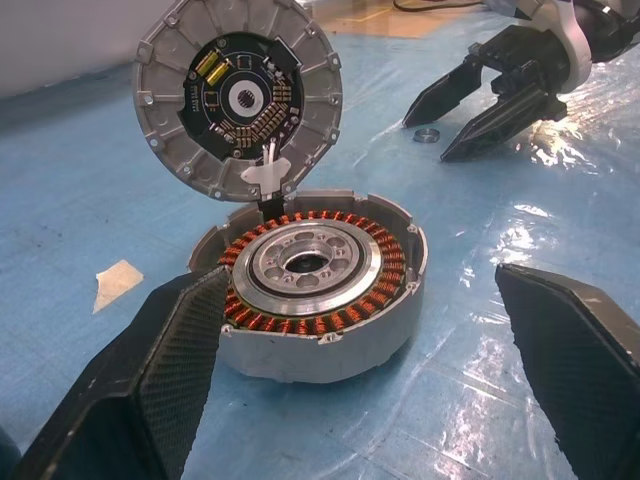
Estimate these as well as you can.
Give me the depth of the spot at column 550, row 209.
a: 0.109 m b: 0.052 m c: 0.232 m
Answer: c
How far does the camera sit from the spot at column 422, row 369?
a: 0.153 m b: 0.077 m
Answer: a
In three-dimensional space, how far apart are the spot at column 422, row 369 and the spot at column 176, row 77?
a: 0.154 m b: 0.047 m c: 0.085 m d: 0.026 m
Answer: a
